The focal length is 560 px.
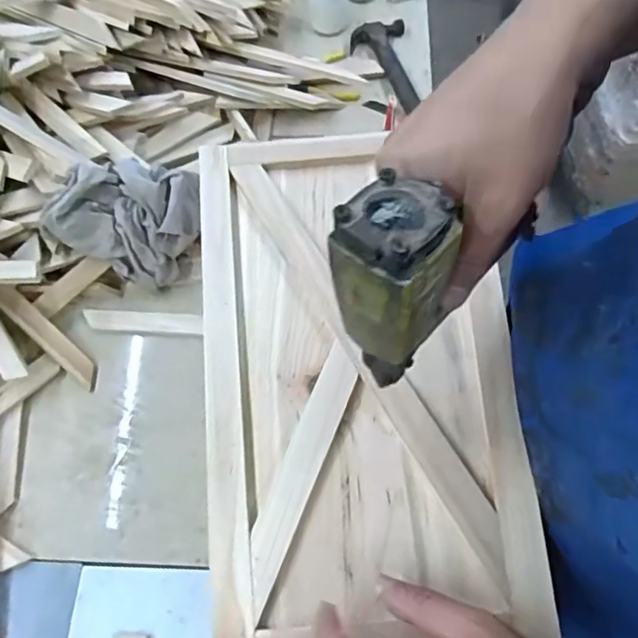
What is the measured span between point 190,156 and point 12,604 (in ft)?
1.932

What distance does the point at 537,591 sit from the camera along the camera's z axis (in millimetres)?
343

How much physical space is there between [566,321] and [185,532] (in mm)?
456

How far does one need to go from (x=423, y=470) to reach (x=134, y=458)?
382mm

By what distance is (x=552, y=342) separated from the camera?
338 millimetres

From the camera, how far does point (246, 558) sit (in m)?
0.364

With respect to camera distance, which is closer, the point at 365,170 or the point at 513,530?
the point at 513,530

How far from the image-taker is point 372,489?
39.2cm

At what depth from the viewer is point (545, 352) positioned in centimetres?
34.2

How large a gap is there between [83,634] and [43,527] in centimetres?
12.0

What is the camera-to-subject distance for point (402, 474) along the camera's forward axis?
1.296ft

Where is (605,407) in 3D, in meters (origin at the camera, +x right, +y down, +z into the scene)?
(0.151, 0.047, 0.294)

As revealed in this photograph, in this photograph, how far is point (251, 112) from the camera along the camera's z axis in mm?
824

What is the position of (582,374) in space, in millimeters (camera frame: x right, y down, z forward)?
(144, 30, 306)

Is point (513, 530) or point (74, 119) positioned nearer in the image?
point (513, 530)

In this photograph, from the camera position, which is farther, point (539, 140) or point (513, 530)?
point (513, 530)

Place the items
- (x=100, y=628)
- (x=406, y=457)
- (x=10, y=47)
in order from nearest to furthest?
(x=406, y=457) < (x=100, y=628) < (x=10, y=47)

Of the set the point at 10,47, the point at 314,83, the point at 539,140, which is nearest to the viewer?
the point at 539,140

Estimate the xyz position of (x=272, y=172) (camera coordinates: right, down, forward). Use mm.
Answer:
(-43, -135, 515)

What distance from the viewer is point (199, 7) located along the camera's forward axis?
80.9cm

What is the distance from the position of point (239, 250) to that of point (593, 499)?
0.328m

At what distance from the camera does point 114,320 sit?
71.3 centimetres

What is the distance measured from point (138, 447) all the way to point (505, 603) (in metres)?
0.441
